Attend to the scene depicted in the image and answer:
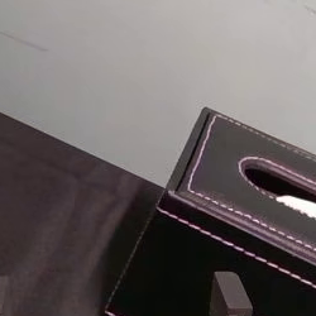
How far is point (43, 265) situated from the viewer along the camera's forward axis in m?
0.30

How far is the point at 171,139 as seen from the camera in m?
0.73

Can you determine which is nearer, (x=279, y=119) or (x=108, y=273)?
(x=108, y=273)

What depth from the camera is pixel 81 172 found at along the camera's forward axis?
1.296 feet

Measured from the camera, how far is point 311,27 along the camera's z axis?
0.63m

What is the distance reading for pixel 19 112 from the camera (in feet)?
2.46

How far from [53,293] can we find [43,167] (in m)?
0.12

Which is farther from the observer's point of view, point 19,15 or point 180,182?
point 19,15

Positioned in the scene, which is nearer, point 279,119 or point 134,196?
point 134,196

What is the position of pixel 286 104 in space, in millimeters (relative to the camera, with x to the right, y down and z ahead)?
(164, -71, 678)

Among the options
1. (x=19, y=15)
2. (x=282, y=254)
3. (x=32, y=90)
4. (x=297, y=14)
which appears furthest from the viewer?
(x=32, y=90)

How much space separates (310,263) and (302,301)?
0.02 meters

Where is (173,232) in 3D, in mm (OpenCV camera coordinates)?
(7, 35, 240)

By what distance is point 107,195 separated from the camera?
0.38 m

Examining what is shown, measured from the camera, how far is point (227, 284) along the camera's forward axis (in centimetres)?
17.4

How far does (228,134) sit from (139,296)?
0.12 meters

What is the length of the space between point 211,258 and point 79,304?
8.9cm

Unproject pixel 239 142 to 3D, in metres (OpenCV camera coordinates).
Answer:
(0.049, -0.010, 0.315)

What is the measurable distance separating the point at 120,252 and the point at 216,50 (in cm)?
39.7

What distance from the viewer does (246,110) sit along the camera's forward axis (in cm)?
69.0

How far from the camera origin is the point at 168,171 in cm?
74.9

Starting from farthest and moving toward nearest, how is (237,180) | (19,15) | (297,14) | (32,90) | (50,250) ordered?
(32,90) → (19,15) → (297,14) → (50,250) → (237,180)

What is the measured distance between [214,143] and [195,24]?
0.39 m
